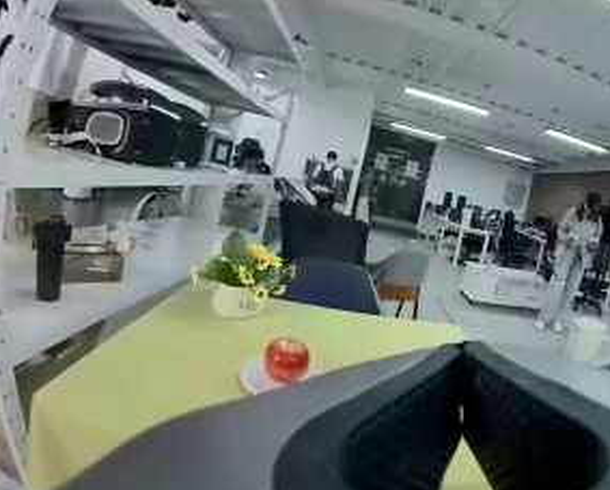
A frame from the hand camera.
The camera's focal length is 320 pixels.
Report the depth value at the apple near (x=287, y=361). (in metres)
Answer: 0.601 m
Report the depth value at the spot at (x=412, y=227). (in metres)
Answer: 4.803 m
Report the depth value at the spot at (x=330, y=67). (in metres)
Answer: 4.652 m
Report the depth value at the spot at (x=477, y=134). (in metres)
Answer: 4.109 m
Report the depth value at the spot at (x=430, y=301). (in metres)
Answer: 3.476 m
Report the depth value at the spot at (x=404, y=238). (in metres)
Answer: 4.921 m
